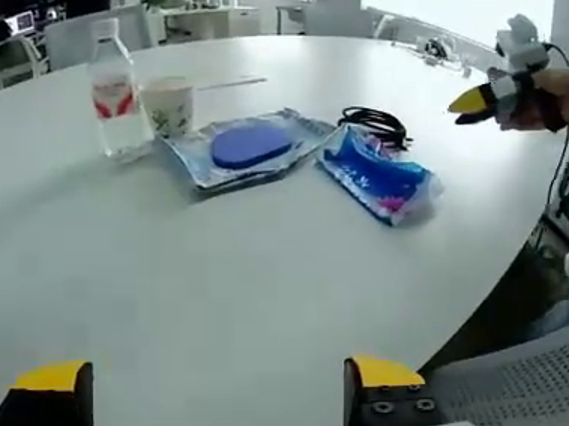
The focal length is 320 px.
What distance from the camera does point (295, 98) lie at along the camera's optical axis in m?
0.56

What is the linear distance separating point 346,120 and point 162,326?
1.308ft

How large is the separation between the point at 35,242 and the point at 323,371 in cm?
28.0

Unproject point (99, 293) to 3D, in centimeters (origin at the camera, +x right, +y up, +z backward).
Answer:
(-13.9, -6.2, -20.6)

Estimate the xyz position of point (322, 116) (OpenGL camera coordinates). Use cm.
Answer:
(6.6, 15.8, -50.3)

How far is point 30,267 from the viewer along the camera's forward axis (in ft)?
0.69

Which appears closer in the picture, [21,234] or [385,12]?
[21,234]

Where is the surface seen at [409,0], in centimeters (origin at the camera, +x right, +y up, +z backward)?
(117.5, 178.5, -211.7)

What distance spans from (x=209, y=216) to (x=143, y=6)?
1250mm

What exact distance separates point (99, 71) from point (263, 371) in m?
0.33

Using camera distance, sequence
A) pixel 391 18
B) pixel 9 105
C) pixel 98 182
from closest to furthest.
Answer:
pixel 98 182 → pixel 9 105 → pixel 391 18

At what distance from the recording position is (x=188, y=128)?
1.234 ft

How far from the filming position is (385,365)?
0.339ft

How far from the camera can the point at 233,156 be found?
352 millimetres

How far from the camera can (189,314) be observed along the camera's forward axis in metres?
0.21

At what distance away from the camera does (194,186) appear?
12.62 inches

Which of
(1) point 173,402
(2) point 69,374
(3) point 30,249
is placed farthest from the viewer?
(3) point 30,249

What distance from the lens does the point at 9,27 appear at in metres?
1.46

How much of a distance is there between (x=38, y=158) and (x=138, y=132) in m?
0.18

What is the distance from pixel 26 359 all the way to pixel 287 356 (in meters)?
0.19

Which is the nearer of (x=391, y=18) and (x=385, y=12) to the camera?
(x=391, y=18)

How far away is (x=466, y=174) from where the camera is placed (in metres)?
0.42

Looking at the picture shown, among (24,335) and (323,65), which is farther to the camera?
(323,65)
